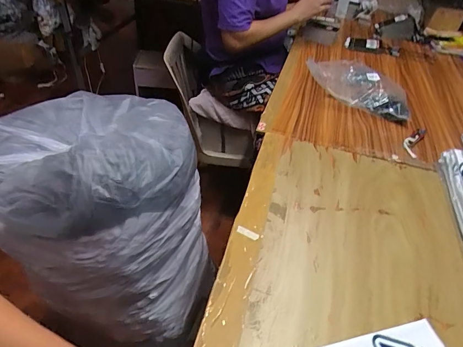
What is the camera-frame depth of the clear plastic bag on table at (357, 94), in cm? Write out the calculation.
Edge pixels: (308, 58), (410, 115)
True size parallel to the image plane ≈ 29.4 cm
Size in pixels = sqrt((410 - 308)^2 + (115 - 58)^2) = 117 px
Focal length ≈ 340 px
Distance = focal length * true size / size in pixels = 340 * 29.4 / 117 = 85.4 cm
